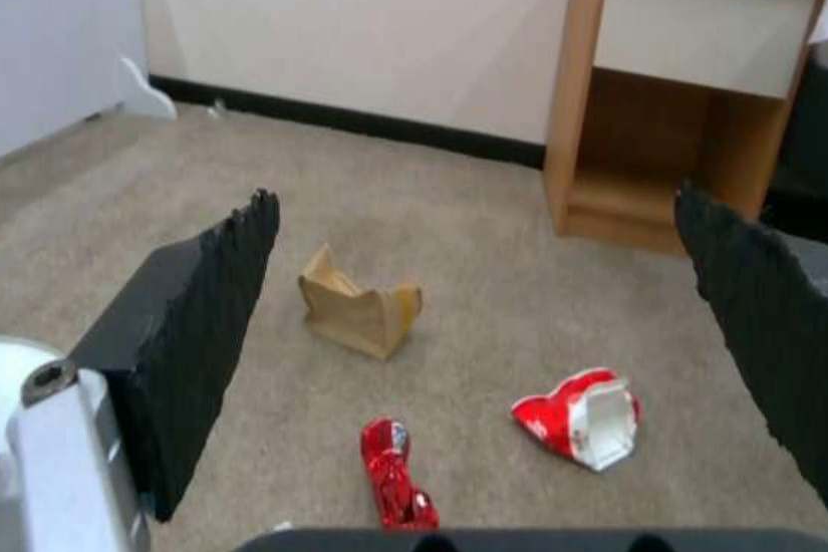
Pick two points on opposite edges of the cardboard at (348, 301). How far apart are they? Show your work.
Real size ≈ 16.8 cm
Edge pixels: (298, 279), (411, 329)
Apparent size = √((411 - 298)² + (329 - 279)²) = 124 px
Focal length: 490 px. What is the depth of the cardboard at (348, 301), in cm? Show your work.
Depth = focal length · real size / apparent size = 490 · 16.8 / 124 = 66.4 cm
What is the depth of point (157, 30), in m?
1.37
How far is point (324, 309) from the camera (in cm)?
70.2
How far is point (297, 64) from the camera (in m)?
1.36
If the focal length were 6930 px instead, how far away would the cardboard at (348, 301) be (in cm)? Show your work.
Depth = focal length · real size / apparent size = 6930 · 16.8 / 124 = 938.9 cm
